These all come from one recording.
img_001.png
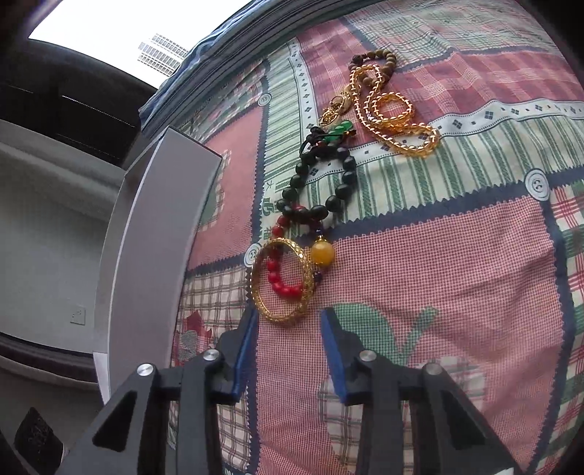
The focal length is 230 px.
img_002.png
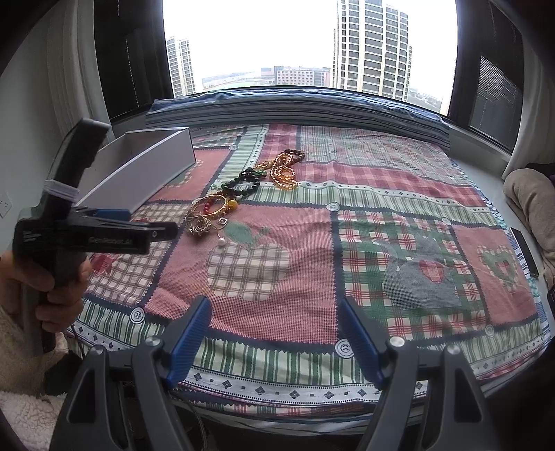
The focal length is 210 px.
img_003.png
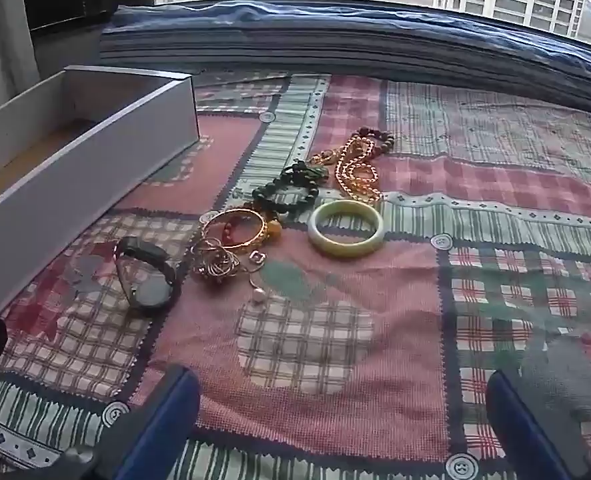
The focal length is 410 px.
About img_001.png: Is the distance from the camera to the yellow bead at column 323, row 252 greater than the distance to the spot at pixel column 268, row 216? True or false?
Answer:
False.
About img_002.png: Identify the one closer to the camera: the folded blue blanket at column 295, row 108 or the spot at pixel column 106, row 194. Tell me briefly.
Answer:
Pretty sure it's the spot at pixel column 106, row 194.
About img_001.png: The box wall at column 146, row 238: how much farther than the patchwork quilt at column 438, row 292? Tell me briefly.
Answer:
That's about 127 mm.
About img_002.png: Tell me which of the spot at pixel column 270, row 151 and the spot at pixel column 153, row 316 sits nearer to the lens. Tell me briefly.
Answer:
The spot at pixel column 153, row 316 is in front.
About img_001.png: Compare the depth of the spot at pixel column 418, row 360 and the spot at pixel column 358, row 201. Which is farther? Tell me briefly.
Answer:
The spot at pixel column 358, row 201 is more distant.
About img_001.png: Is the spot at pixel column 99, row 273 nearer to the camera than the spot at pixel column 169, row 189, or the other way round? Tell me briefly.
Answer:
The spot at pixel column 169, row 189 is closer.
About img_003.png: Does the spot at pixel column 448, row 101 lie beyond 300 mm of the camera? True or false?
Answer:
True.
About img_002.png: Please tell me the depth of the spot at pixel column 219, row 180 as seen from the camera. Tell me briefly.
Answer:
Depth: 429 mm.
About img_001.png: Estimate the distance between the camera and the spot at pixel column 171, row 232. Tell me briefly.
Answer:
Close to 264 mm.
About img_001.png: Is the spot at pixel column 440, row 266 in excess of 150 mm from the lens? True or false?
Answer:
False.
